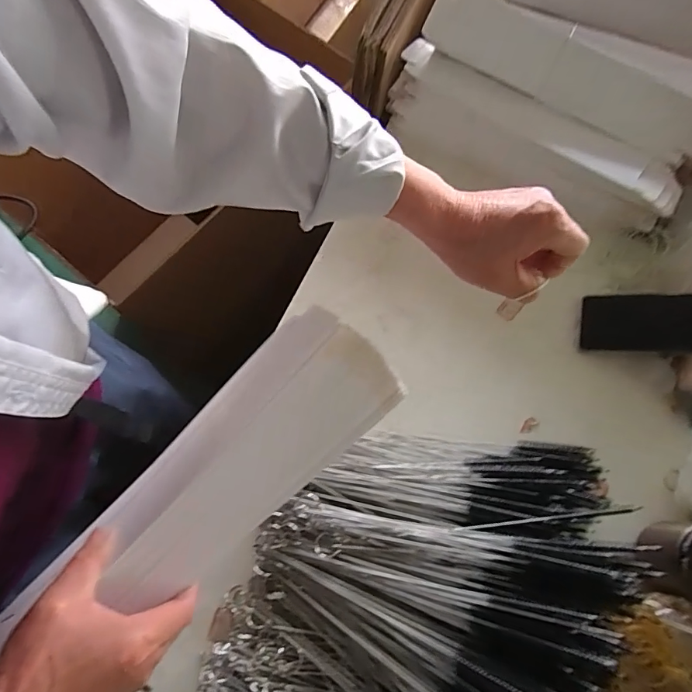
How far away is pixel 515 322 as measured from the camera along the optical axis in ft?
1.91

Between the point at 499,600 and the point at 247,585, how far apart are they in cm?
25.7

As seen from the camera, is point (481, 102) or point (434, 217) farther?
point (481, 102)

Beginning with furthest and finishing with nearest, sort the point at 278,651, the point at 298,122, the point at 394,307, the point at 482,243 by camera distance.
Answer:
the point at 394,307
the point at 278,651
the point at 482,243
the point at 298,122

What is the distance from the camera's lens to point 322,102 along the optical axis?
312mm

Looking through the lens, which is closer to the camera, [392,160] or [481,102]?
[392,160]

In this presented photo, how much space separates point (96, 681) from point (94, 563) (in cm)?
7.3

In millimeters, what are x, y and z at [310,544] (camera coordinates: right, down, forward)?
(-36, 204, 440)

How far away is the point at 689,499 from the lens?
0.47m

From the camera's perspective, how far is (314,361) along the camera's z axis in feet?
1.14

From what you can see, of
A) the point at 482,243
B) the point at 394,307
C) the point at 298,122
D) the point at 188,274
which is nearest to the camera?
the point at 298,122

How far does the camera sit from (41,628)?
0.27m

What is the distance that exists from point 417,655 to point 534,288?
336 millimetres

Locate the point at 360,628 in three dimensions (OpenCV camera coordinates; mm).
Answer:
(14, 272, 407)

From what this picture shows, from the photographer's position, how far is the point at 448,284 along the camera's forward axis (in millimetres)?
582

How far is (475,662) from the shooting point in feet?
1.20

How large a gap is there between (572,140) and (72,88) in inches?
20.90

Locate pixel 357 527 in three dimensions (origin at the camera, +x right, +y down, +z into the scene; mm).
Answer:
(11, 184, 438)

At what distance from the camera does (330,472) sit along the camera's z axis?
0.47m

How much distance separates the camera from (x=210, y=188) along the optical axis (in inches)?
13.12

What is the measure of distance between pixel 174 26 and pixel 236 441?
0.27m

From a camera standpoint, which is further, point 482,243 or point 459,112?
point 459,112

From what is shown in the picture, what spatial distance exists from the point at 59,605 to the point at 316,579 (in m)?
0.23
